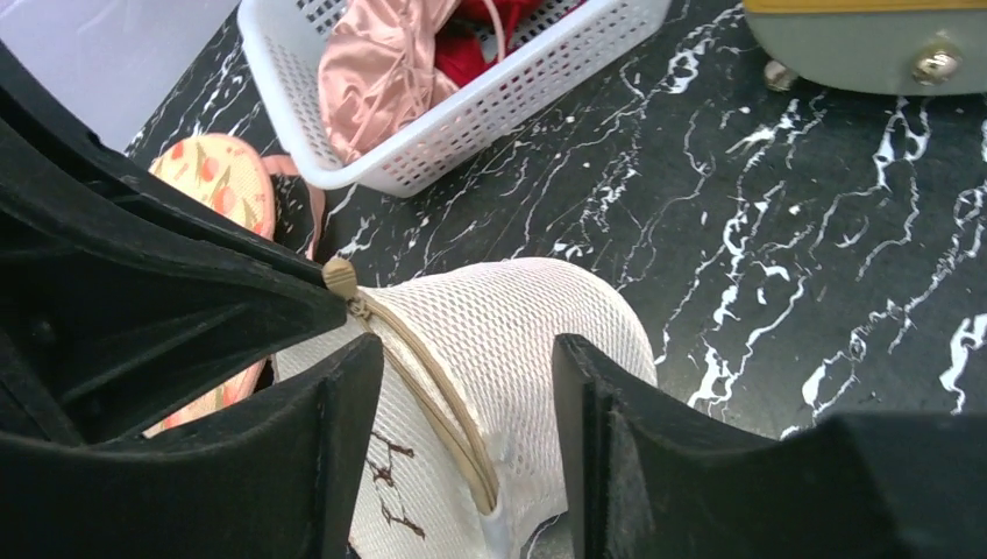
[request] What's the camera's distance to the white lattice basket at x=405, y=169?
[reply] 397 millimeters
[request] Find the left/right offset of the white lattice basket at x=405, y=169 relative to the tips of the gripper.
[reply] left: 57 millimeters
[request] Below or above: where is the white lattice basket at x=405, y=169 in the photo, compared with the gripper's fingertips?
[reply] above
